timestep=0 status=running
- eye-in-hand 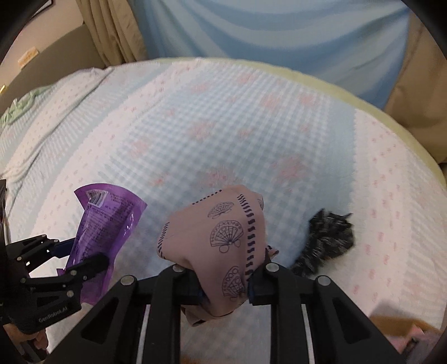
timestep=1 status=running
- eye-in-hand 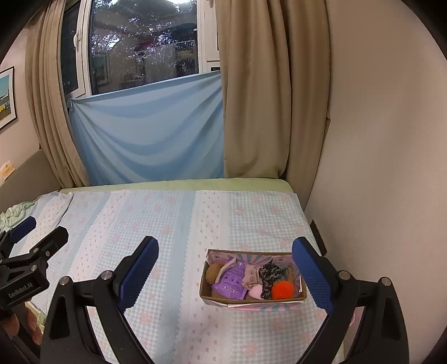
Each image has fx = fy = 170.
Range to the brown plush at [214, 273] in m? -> 0.485
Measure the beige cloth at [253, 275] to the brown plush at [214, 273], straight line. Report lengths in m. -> 0.120
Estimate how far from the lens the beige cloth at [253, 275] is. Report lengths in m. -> 0.471
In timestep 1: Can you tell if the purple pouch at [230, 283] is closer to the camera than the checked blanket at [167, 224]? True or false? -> True.
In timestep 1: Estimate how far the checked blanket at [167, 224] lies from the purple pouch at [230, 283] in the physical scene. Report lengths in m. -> 0.407
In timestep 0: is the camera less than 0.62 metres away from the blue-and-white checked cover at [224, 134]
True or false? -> True.
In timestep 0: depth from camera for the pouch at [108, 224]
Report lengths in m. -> 0.146
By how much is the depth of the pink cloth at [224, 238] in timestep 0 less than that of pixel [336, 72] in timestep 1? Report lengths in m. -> 0.461
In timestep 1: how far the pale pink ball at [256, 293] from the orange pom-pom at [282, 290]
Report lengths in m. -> 0.086
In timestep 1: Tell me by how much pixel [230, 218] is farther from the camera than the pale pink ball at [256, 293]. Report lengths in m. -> 0.313
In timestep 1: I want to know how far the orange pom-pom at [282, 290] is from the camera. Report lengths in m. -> 0.410
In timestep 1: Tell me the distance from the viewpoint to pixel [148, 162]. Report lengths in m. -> 1.143
